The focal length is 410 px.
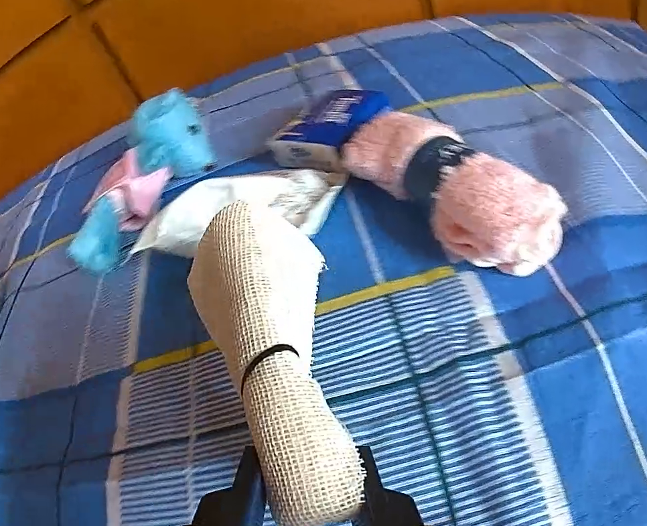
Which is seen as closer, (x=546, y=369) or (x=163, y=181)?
(x=546, y=369)

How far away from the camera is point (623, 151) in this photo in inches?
8.50

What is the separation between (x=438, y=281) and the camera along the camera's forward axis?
0.180 meters

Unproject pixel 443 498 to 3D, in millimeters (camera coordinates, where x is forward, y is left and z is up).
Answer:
(117, -42, -77)

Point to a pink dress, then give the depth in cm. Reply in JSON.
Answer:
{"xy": [155, 169], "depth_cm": 26.2}

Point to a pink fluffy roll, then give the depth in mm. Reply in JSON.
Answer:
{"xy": [476, 195], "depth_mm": 162}

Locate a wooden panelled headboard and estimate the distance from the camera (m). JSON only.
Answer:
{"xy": [248, 1], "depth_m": 0.412}

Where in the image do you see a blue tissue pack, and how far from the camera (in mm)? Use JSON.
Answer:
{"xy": [332, 125], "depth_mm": 247}

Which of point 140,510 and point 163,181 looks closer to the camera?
point 140,510

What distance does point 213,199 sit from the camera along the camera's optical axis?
0.678 ft

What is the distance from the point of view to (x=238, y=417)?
0.157m

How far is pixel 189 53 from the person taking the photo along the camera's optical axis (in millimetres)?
441

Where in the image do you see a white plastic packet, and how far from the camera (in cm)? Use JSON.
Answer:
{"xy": [201, 211], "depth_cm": 20.5}

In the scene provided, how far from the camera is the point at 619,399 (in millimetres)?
121

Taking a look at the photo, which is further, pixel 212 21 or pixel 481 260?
pixel 212 21

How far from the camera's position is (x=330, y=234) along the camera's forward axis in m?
0.217

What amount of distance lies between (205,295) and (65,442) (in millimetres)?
125

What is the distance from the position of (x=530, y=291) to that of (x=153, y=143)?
0.247 m

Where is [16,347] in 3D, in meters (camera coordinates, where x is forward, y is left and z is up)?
(0.228, 0.218, -0.048)

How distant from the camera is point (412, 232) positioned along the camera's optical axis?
205 mm

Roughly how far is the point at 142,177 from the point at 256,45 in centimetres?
29.3

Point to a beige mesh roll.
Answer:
[272,309]

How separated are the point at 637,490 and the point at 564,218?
0.444 ft
